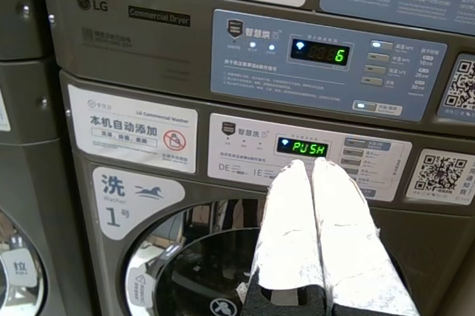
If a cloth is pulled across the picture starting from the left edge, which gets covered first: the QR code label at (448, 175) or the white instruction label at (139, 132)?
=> the white instruction label
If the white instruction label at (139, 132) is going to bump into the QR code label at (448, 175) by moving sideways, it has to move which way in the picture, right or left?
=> right
